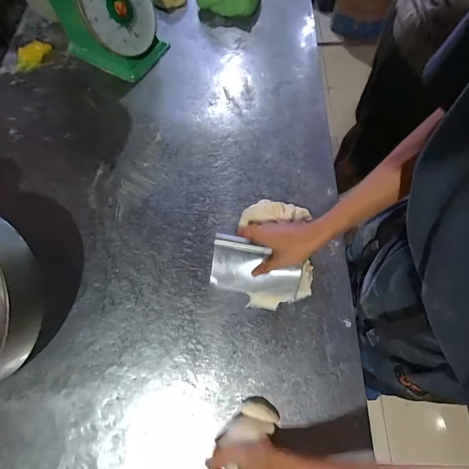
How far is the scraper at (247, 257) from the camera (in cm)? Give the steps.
Edges: (212, 260), (300, 279)
Actual size ≈ 15.3 cm
Size in the image = sqrt((300 - 212)^2 + (279 - 260)^2) = 90 px
Focal length ≈ 290 px
Depth = focal length * actual size / size in the image = 290 * 15.3 / 90 = 49.3 cm
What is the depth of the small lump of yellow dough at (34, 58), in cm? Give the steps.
Edges: (16, 66), (53, 48)
Actual size ≈ 10.8 cm
Size in the image = sqrt((53 - 16)^2 + (66 - 48)^2) = 41 px
Depth = focal length * actual size / size in the image = 290 * 10.8 / 41 = 76.4 cm
